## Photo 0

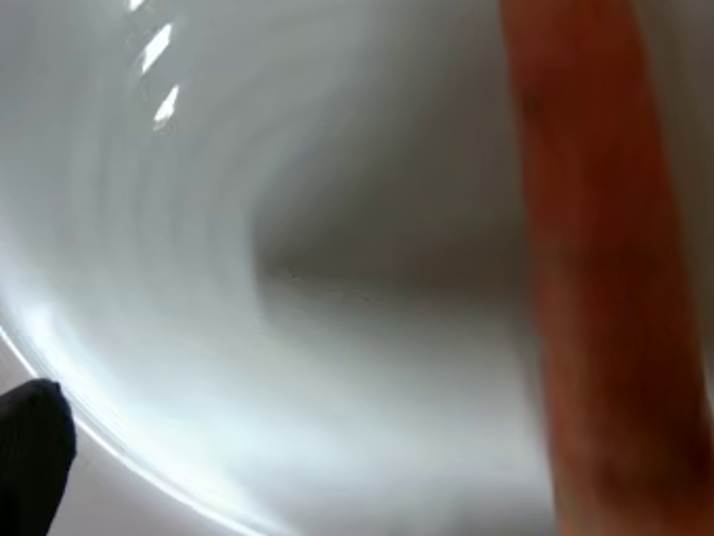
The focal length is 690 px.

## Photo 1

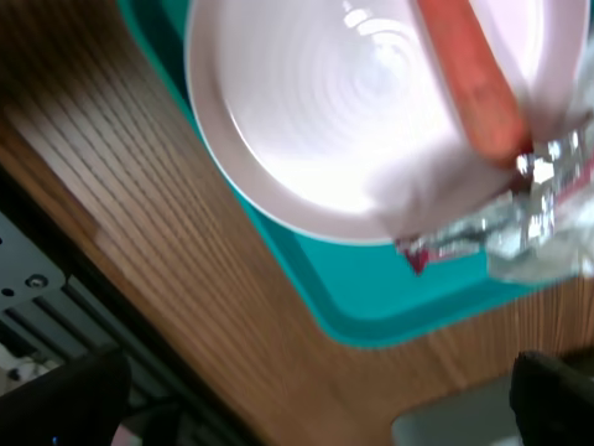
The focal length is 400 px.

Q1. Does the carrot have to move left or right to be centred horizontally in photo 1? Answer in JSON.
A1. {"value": "left"}

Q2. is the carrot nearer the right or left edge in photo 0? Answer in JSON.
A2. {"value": "right"}

